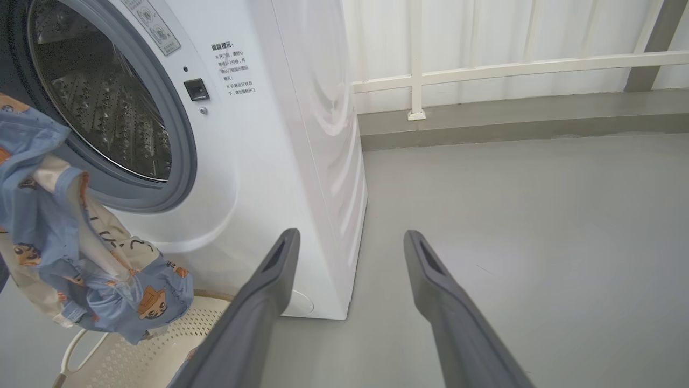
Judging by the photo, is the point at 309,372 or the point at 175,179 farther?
the point at 309,372

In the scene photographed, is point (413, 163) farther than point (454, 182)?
Yes

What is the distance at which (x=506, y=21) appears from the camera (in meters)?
0.774

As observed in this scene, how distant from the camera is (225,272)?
40.8cm

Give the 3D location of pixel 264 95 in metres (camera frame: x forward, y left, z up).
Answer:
(0.232, 0.071, 0.086)

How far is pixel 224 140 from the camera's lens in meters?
0.284

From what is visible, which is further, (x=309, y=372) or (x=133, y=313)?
(x=309, y=372)

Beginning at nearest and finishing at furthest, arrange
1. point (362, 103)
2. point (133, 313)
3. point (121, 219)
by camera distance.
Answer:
1. point (133, 313)
2. point (121, 219)
3. point (362, 103)

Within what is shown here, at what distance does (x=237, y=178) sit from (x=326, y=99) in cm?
16.1

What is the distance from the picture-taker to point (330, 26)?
1.248 ft

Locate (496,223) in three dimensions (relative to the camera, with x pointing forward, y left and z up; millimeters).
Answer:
(595, -342, -68)

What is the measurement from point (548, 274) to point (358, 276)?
35.3cm

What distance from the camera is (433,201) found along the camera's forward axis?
687 mm

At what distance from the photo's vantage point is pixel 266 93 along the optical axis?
0.757ft

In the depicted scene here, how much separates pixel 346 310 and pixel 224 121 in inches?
14.43

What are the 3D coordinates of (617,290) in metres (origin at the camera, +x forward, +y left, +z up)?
(0.427, -0.462, -0.164)

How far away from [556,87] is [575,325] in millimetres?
874

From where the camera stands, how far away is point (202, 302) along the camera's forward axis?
431 millimetres

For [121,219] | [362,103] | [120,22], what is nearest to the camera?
[120,22]

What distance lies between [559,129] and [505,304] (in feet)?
2.183

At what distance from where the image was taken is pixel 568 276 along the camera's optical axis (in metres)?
0.464

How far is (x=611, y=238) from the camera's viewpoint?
506 mm

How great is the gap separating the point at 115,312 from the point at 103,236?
0.087 metres
